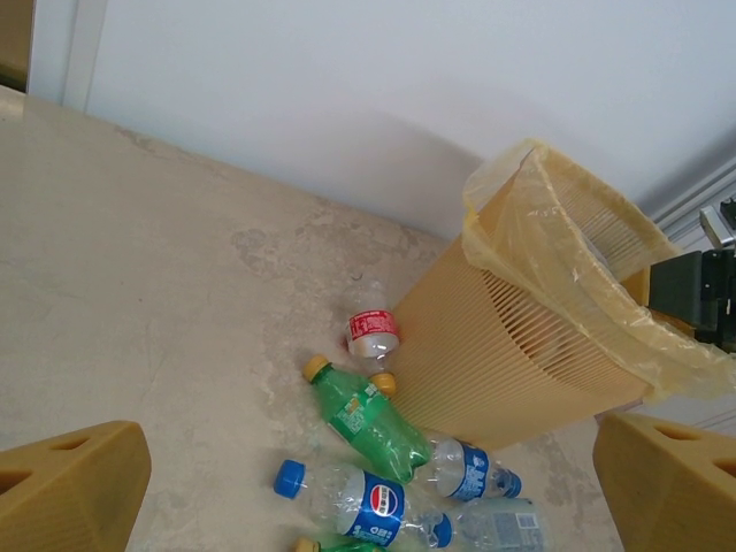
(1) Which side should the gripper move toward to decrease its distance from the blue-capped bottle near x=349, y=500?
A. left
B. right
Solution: A
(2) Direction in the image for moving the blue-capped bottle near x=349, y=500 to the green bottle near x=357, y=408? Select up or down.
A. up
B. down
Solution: A
